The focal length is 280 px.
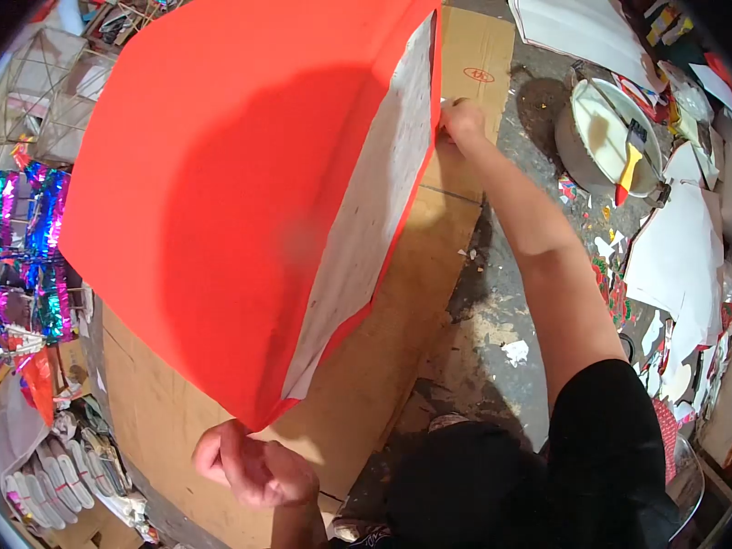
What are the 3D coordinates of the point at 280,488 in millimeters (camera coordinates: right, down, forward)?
(-69, 170, 168)

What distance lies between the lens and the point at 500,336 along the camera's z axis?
1.443 ft

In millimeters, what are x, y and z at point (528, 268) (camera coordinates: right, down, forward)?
(173, -9, 264)

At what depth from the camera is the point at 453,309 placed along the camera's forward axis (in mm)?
457

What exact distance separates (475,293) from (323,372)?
31.4cm

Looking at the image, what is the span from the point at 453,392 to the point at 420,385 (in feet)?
0.203

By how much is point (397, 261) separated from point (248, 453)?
37.5 centimetres

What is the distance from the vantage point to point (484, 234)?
0.443m

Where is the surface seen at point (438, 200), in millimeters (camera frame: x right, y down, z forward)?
(123, -127, 456)

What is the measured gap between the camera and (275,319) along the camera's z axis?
13.3cm

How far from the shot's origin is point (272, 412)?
0.509 ft

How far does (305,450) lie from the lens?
0.521 meters

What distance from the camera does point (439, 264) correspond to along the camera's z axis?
459 millimetres

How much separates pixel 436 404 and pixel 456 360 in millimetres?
95

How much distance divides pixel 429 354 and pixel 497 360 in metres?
0.125

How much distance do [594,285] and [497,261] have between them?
0.249 m

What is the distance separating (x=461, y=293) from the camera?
17.91 inches

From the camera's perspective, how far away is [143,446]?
0.721 metres
